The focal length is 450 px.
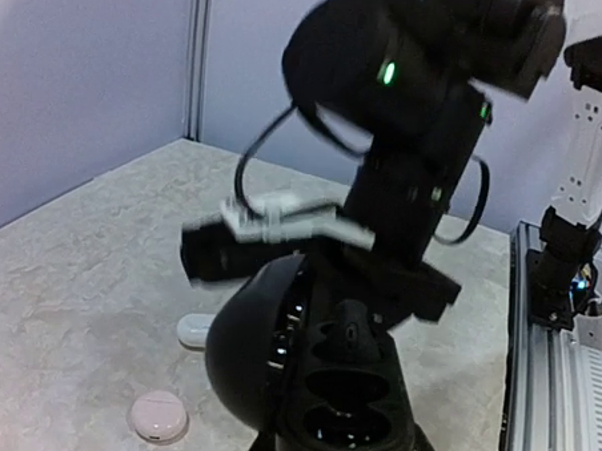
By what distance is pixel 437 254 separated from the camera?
0.668 metres

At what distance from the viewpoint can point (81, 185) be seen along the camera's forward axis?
719mm

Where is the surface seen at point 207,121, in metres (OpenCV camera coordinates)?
(-0.216, -0.234, 1.000)

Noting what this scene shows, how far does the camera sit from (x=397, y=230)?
0.241m

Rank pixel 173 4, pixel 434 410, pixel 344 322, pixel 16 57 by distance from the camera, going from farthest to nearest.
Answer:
pixel 173 4, pixel 16 57, pixel 434 410, pixel 344 322

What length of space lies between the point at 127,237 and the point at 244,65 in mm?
472

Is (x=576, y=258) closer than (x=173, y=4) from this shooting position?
Yes

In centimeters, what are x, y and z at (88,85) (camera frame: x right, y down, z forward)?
(-36.3, -23.2, 68.7)

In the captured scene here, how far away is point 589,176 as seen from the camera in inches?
18.00

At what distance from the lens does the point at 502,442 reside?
38.4 cm

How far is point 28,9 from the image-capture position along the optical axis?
1.701 feet

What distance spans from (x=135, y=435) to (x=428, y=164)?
0.327 meters

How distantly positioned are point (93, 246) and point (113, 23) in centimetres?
39.1

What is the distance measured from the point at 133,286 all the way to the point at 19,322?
14.8 cm

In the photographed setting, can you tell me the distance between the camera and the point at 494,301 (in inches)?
22.83

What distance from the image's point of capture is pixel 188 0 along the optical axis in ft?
2.761

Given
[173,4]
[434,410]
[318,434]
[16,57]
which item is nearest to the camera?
[318,434]

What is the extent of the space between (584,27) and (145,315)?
50.6 cm

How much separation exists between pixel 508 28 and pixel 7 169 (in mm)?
670

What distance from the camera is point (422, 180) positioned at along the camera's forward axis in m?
0.236

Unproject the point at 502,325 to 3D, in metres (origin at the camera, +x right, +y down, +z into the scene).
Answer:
(0.259, 0.131, 0.536)

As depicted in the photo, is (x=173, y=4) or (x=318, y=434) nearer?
(x=318, y=434)

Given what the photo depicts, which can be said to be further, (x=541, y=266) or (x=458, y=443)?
(x=541, y=266)
